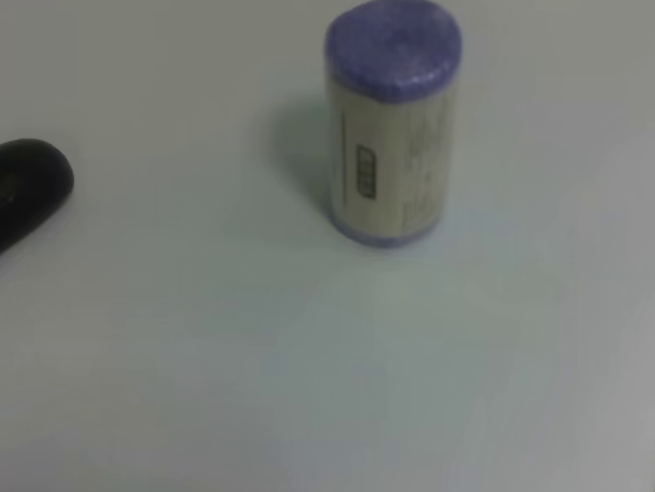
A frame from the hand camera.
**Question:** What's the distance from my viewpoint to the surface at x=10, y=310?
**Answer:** Roughly 449 mm

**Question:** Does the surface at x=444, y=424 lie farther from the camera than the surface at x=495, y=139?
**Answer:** No

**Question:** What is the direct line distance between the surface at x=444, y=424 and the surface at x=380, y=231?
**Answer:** Roughly 108 mm

